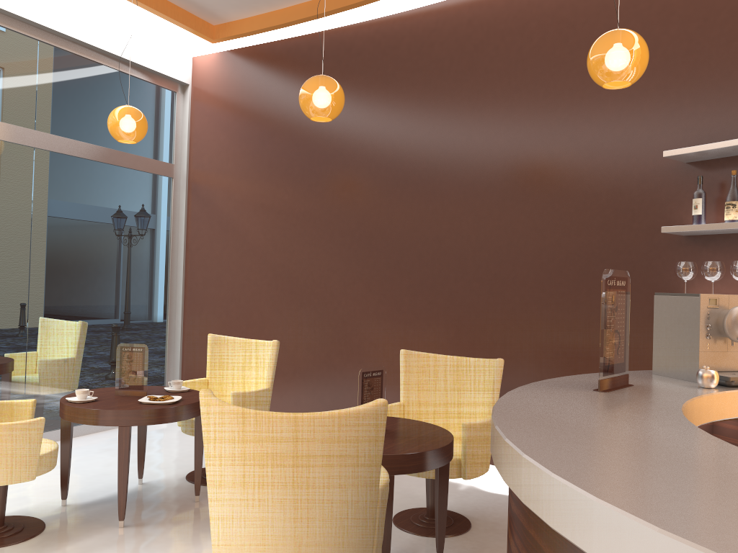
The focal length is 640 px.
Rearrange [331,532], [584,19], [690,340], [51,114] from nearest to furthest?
[331,532], [690,340], [584,19], [51,114]

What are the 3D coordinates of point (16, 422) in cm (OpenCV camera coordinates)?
(-182, 75, 330)

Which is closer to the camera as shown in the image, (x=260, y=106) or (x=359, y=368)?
(x=359, y=368)

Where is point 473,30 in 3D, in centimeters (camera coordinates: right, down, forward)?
(83, -196, 508)

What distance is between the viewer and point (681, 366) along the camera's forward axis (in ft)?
8.24

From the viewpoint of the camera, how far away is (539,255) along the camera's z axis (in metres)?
4.65

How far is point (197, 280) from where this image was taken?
665 centimetres

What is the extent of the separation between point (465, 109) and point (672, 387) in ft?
10.9

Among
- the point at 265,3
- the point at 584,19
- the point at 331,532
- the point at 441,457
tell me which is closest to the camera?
the point at 331,532

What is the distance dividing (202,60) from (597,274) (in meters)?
4.63

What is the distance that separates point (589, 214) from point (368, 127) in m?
2.17

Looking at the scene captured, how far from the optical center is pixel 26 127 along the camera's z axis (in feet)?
17.2

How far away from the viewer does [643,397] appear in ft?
6.74

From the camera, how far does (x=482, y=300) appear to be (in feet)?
16.3

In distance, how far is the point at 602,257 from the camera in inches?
170

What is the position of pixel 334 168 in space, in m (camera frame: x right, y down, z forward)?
(-0.31, -0.99, 5.84)

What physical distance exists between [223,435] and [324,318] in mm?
3581

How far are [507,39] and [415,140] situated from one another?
106 cm

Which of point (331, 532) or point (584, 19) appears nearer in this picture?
point (331, 532)

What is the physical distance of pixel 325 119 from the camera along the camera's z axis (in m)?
4.24

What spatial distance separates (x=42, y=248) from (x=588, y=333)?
443 cm

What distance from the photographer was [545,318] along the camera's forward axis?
4600mm

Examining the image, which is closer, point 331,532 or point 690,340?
point 331,532
